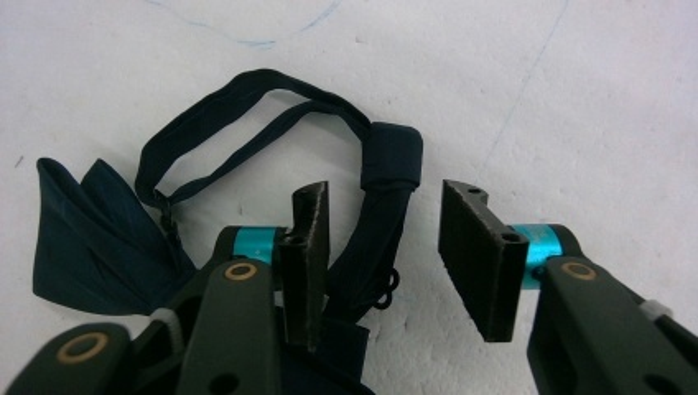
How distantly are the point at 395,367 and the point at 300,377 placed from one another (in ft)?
0.17

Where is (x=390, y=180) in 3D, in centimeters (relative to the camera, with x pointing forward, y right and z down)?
(10.5, 1.2, -0.5)

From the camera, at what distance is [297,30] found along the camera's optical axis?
0.13 metres

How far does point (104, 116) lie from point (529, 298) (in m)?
0.16

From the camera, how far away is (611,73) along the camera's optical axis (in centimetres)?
12.2

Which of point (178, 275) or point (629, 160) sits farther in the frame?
point (629, 160)

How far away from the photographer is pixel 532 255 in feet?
0.24

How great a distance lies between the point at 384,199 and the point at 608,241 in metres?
0.08

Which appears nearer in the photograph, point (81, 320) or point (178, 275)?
point (178, 275)

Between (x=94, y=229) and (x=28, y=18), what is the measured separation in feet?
0.33

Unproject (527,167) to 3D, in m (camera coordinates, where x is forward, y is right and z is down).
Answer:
(0.121, 0.061, -0.010)

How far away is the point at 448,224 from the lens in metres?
0.09

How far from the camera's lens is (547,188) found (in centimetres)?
12.0

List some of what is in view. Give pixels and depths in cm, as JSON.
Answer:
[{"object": "strap", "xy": [374, 239], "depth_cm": 10.4}]

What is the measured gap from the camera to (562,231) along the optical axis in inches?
3.08

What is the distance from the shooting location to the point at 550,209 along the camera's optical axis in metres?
0.12

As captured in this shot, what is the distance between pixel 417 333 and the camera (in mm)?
117

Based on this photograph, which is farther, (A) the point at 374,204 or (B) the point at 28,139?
(B) the point at 28,139
